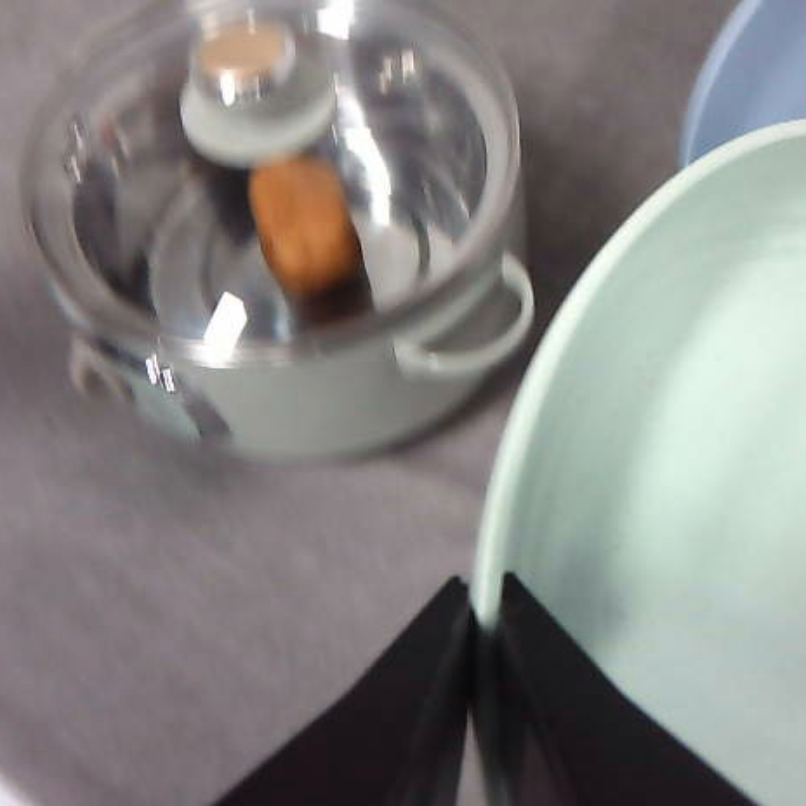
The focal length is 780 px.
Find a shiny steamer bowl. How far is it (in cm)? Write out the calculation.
Position in the image: (193, 343)
Opposite edges: (38, 245), (521, 204)
Size in pixels = sqrt((521 - 38)**2 + (245 - 204)**2) = 485 px
Real size ~ 22.6 cm
Depth = focal length * real size / size in pixels = 780 * 22.6 / 485 = 36.3 cm
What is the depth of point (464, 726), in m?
0.108
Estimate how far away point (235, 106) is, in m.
0.335
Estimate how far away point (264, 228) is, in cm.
41.8
